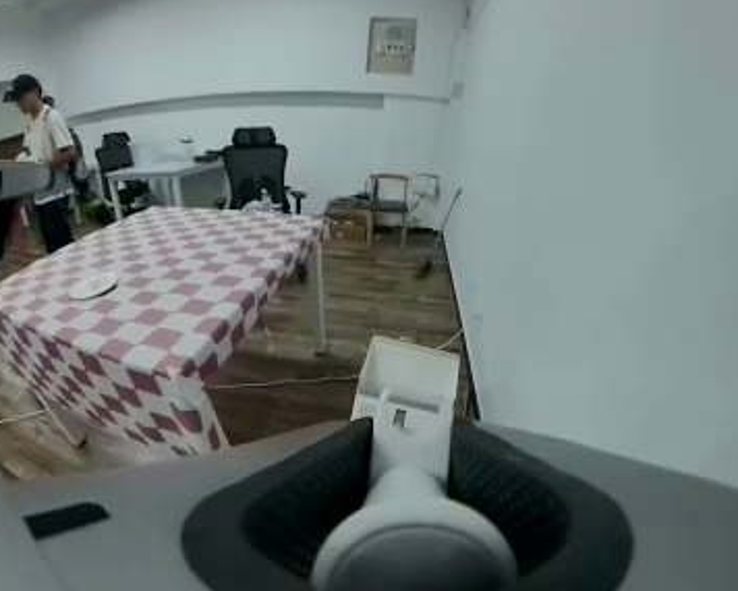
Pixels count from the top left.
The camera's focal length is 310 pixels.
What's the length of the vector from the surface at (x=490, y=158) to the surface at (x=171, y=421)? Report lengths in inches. Somewhere around 64.7 inches.
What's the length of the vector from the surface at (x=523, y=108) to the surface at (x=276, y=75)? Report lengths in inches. Somewhere around 107.1 inches.
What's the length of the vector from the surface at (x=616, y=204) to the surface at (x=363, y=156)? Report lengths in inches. Somewhere around 114.3 inches.
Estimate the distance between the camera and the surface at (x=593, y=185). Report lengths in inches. 21.3 inches from the camera.
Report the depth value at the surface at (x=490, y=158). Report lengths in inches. About 56.1 inches from the camera.
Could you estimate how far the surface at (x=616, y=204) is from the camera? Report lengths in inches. It's 18.3 inches away.
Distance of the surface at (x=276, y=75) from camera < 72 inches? No
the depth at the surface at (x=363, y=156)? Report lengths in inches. 119.3 inches from the camera.
